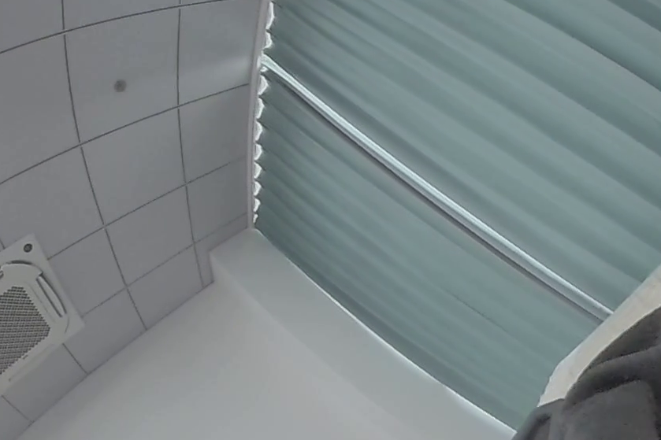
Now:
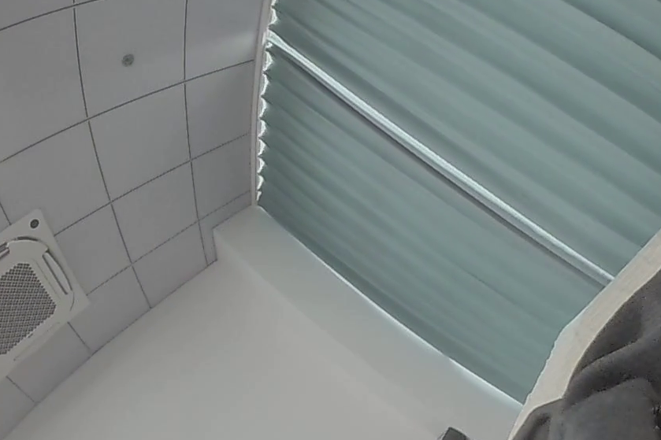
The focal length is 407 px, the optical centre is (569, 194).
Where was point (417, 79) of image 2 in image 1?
[410, 108]
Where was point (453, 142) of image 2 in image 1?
[447, 171]
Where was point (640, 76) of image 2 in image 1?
[637, 108]
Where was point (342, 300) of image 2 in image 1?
[338, 325]
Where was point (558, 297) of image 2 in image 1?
[556, 330]
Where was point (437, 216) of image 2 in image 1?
[432, 246]
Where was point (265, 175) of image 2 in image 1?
[261, 199]
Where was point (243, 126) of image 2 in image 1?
[238, 149]
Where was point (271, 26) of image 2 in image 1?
[265, 50]
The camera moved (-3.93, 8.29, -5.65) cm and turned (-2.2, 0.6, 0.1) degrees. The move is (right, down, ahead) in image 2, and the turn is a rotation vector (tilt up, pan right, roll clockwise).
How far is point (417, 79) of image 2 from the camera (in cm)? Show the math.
Same point in image 1: (410, 108)
Lens distortion: too large to triangulate
Depth by eye ≈ 197.5 cm
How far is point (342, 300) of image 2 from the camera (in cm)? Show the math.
Same point in image 1: (338, 325)
Lens distortion: too large to triangulate
Depth by eye ≈ 284.4 cm
